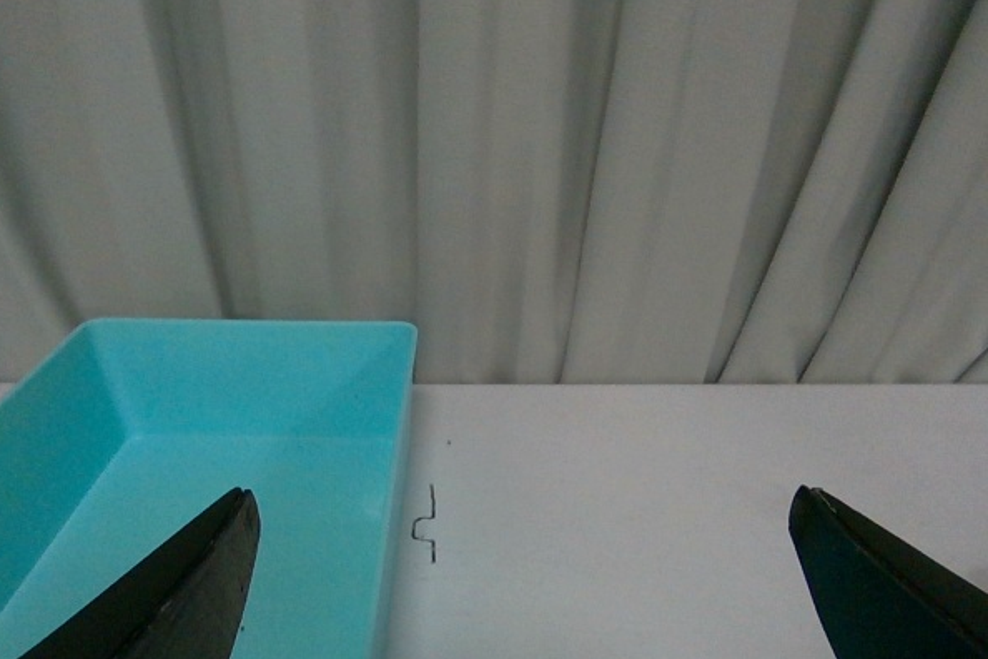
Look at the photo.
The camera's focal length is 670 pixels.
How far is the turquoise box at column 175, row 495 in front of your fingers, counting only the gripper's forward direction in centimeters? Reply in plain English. 28 cm.
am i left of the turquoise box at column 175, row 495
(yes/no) No
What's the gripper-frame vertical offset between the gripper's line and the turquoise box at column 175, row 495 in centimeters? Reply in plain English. Nudge it 25 cm down.
